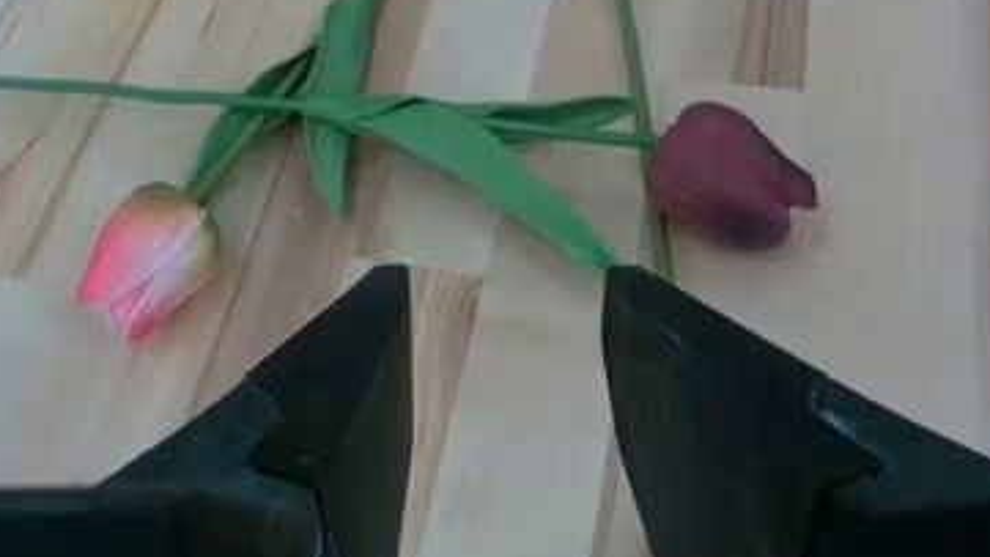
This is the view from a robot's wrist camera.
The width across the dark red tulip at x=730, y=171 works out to 44 millimeters.
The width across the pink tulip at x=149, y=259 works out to 42 millimeters.
